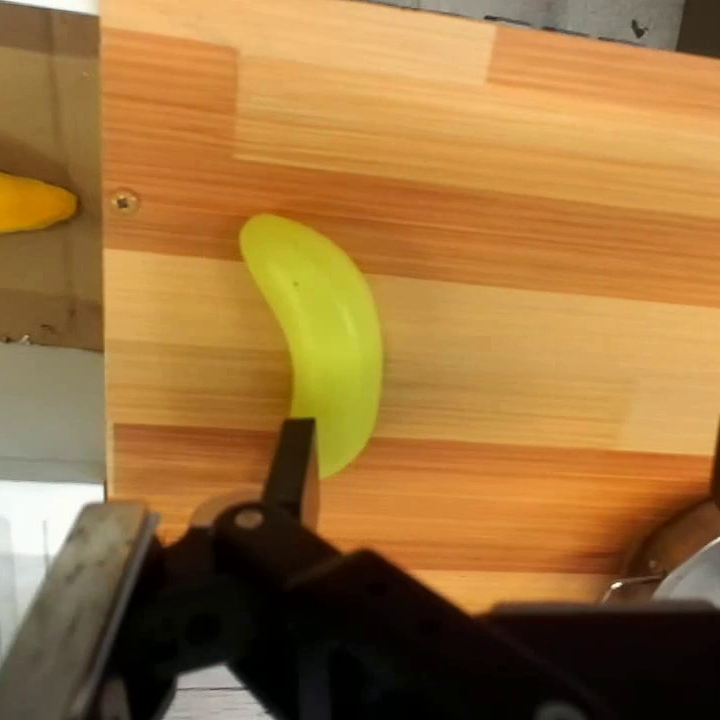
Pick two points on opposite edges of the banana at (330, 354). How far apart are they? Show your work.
True size ≈ 7.7 cm
Opposite edges: (291, 220), (360, 453)
Size in pixels = √((360 − 291)² + (453 − 220)²) = 243 px
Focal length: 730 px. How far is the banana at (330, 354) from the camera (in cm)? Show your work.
Depth = focal length × true size ÷ size in pixels = 730 × 7.7 ÷ 243 = 23.1 cm
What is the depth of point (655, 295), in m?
0.25
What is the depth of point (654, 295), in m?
0.25
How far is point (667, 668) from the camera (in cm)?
8.6
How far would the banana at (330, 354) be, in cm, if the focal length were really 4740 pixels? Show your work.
Depth = focal length × true size ÷ size in pixels = 4740 × 7.7 ÷ 243 = 150.2 cm
